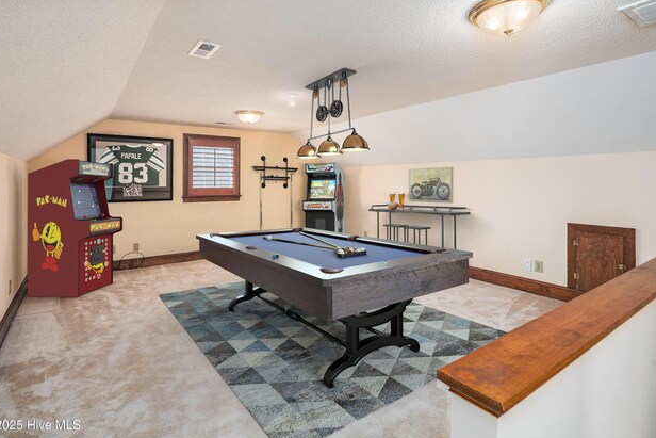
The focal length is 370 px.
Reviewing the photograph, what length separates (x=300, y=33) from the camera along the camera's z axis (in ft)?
8.13

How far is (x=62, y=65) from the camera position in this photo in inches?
84.4

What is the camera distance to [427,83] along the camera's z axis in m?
3.71

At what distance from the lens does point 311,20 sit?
7.48ft

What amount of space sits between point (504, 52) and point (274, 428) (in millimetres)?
3022

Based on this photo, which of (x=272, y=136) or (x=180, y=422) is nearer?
(x=180, y=422)

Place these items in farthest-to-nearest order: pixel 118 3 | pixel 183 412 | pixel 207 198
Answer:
pixel 207 198, pixel 183 412, pixel 118 3

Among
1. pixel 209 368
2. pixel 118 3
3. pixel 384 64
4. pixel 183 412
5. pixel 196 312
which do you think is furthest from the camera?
pixel 196 312

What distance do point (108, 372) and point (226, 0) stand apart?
2475 millimetres

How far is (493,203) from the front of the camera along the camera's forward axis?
4.73 meters

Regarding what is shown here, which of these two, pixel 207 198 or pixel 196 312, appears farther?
pixel 207 198

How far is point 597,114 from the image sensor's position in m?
3.44

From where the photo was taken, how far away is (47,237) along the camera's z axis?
13.2ft

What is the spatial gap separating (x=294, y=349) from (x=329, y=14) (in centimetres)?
234

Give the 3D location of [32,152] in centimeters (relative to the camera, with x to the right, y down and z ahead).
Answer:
(-338, -75, 420)

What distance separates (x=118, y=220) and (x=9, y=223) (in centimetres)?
111

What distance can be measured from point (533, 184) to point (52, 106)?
187 inches

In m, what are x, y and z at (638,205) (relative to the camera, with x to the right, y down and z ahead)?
(2.91, -0.13, 3.50)

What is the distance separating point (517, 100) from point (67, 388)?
14.8 ft

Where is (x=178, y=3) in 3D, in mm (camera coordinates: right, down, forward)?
(-827, -1189, 2036)

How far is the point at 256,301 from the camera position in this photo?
405 cm

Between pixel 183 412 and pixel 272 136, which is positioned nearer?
pixel 183 412

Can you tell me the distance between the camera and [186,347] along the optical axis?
290 centimetres
